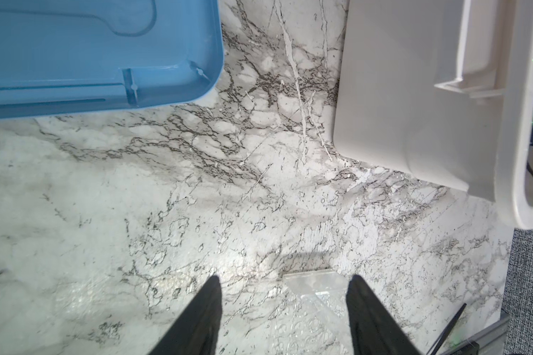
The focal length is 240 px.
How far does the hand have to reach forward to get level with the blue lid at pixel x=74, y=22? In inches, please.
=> about 5 in
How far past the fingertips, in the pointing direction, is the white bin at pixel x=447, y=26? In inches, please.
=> about 3 in
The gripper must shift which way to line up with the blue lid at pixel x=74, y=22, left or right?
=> left
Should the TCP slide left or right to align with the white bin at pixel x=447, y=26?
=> right
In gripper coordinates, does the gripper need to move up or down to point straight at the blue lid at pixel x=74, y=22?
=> up
